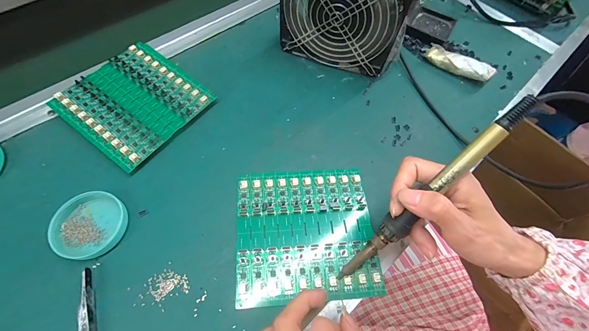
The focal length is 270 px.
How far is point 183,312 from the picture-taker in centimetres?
24.4

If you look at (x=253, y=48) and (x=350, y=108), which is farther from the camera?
(x=253, y=48)

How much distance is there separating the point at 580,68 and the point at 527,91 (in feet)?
1.577

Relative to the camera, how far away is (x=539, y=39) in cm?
44.8

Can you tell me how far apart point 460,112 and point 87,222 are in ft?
1.525

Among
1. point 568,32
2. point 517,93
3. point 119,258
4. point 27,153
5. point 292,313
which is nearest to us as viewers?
point 292,313

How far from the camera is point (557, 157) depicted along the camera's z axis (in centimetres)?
73.9

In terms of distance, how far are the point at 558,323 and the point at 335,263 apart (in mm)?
193

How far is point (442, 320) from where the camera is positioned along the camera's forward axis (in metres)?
0.394

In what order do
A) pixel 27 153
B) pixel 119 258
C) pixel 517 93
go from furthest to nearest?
1. pixel 517 93
2. pixel 27 153
3. pixel 119 258

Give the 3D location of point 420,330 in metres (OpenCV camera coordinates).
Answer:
(0.178, 0.233, 0.384)

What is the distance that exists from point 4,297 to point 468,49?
0.639 metres

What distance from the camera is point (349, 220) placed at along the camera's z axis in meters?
0.290

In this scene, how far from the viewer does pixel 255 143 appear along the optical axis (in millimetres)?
331

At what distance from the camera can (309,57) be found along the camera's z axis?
0.399m

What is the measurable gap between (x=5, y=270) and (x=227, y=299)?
0.217 m

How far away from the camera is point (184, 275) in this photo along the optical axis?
25.9 centimetres

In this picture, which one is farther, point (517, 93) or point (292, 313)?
point (517, 93)

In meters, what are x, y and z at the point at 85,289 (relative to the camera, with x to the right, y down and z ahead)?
(-0.184, 0.109, 0.239)

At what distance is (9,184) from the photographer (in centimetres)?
29.6

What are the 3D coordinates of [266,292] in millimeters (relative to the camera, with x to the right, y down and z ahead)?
(-26, 119, 253)

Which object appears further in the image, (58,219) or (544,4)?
(544,4)

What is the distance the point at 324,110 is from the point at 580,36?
0.469 metres
